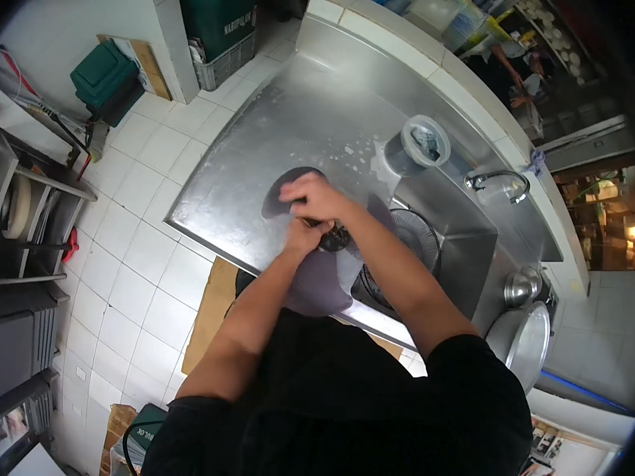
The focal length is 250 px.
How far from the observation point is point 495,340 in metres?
0.680

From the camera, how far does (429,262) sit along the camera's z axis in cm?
105.2

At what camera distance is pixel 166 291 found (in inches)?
44.77

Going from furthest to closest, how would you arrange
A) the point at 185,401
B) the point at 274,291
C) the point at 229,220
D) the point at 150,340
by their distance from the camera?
the point at 150,340 > the point at 229,220 > the point at 274,291 > the point at 185,401

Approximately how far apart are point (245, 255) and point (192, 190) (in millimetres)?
206

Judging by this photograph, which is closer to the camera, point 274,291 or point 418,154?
point 274,291

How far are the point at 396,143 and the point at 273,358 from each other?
2031 millimetres

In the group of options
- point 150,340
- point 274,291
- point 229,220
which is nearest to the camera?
point 274,291

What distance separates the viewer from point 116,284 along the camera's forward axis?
102.7 cm

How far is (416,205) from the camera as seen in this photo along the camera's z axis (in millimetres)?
1064

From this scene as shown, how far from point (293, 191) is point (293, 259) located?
0.487 feet

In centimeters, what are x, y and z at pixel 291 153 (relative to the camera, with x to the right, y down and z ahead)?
(-6.5, -21.5, 59.5)

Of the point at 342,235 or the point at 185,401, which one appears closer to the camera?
the point at 185,401

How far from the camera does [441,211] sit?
1.000 meters

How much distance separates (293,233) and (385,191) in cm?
30.9

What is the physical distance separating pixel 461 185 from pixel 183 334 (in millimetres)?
1509

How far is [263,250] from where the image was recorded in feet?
1.840

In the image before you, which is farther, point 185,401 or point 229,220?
point 229,220

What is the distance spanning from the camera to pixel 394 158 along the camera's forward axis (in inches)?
26.33

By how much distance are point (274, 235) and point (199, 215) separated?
0.187 m

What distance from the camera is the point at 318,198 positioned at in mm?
475

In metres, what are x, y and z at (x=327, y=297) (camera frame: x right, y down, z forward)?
(0.023, 0.136, 0.544)

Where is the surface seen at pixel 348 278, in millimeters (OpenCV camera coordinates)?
(79, 102, 604)
